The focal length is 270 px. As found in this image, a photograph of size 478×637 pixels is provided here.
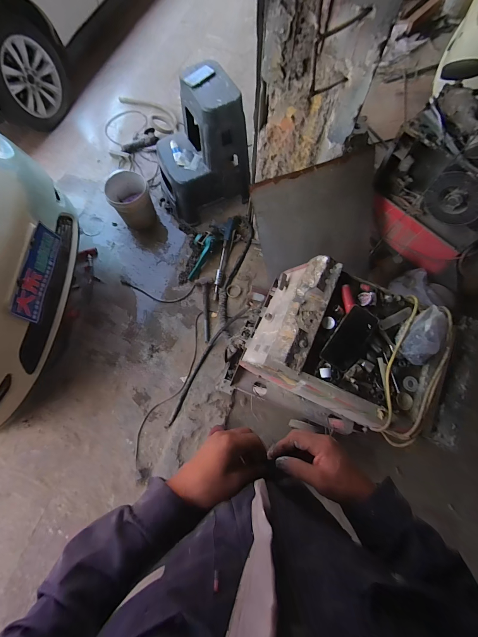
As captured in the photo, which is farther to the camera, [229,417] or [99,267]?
[99,267]

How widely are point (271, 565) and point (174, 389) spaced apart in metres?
1.341

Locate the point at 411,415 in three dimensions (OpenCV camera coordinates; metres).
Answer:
(0.406, 0.227, 0.645)

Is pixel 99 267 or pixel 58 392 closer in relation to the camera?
pixel 58 392

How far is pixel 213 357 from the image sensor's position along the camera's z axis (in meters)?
1.542

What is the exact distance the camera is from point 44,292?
122.6 cm

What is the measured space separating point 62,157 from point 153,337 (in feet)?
5.576

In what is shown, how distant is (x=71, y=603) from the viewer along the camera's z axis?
292mm

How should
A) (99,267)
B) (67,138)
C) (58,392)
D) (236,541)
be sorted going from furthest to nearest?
(67,138) > (99,267) > (58,392) > (236,541)

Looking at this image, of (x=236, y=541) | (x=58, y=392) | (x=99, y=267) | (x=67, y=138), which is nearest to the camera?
(x=236, y=541)

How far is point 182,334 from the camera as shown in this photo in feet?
5.256

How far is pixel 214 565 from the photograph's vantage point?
254 mm

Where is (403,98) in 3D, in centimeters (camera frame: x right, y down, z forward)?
(127.3, -169.8, 212.0)

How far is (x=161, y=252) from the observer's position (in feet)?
5.850

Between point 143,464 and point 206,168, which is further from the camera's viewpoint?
point 206,168

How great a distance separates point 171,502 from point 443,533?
164.5 cm

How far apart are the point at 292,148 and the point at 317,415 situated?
3.735 ft

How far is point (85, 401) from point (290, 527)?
1.506m

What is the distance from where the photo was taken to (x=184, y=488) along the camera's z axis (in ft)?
1.186

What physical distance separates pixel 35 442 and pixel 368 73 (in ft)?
7.152

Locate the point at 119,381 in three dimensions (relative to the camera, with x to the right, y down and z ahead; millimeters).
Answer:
(-664, 348, 1519)

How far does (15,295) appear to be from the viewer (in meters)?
1.082

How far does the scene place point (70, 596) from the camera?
29.5cm
